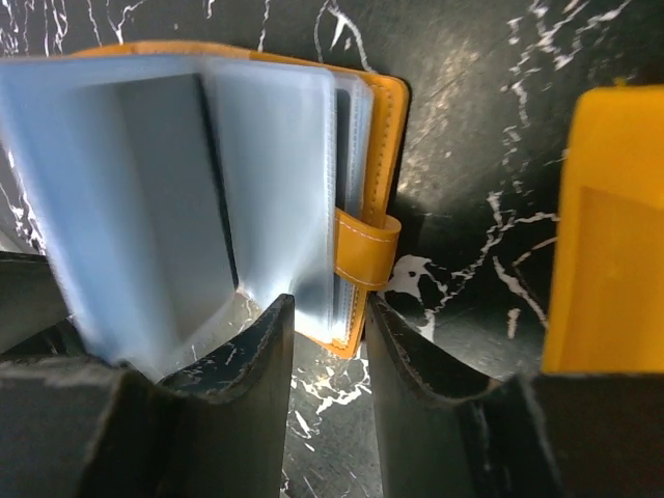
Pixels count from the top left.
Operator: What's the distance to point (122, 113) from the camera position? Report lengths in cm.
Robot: The depth is 10.3 centimetres.
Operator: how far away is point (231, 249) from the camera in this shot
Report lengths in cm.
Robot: About 16.2 centimetres from the camera.
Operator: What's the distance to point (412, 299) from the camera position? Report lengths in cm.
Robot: Around 14.1 centimetres.
